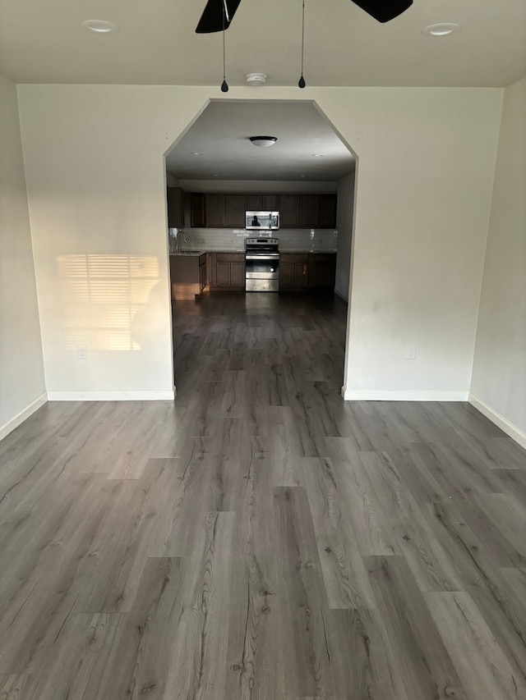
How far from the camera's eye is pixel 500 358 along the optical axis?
11.5 ft

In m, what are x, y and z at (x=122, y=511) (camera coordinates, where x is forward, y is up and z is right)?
(2.42, -0.80, -0.70)

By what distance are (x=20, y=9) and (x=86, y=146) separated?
1.33m

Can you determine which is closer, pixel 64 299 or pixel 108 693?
pixel 108 693

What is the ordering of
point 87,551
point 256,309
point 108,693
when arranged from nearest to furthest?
point 108,693, point 87,551, point 256,309

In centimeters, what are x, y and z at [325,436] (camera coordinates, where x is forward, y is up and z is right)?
(334, -59, 43)

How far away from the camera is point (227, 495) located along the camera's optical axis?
8.47ft

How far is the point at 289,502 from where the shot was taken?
2518 mm

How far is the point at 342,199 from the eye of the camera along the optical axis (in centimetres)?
998

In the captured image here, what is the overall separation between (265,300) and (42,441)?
21.4 ft

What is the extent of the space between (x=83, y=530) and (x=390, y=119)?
3333 millimetres

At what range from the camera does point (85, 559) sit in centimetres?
206

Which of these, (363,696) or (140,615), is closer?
(363,696)

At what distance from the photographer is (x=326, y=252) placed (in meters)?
10.6

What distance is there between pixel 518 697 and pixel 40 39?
3.50 metres

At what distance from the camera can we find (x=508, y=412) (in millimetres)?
3396

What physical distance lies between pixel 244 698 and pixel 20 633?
81 cm

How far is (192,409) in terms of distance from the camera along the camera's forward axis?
3.80 m

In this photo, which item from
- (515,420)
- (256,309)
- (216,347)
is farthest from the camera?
(256,309)

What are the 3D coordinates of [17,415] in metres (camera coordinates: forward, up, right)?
(3.44, -0.46, -1.72)

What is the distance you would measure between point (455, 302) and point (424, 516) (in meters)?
2.01

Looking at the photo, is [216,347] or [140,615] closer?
[140,615]

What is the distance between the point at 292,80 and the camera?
10.8ft
